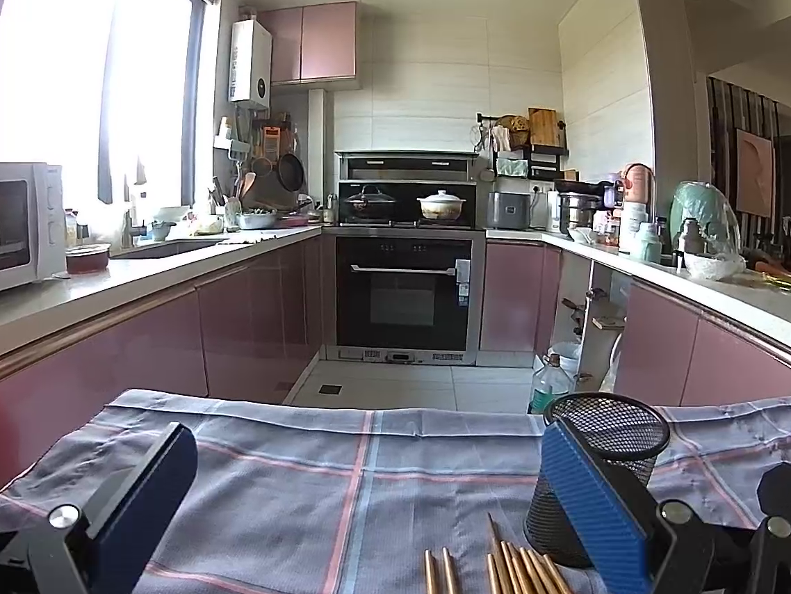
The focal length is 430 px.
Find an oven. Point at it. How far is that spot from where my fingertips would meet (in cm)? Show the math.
Where the fingertips would meet: pixel (368, 414), depth ≈ 13.1 cm
Oven: pixel (406, 288), depth ≈ 240.9 cm
Ahead = object depth - fingertip depth = 240.9 - 13.1 = 227.8 cm
Right of the fingertips ≈ 20.9 cm
Down from the fingertips ≈ -11.7 cm
Distance = sqrt(ahead^2 + right^2 + down^2) = sqrt(227.8^2 + 20.9^2 + (-11.7)^2) = 229.1 cm
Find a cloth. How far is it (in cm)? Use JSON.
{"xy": [282, 583], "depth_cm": 22.2}
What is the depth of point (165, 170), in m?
1.962
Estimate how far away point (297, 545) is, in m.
0.260
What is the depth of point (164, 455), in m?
0.092
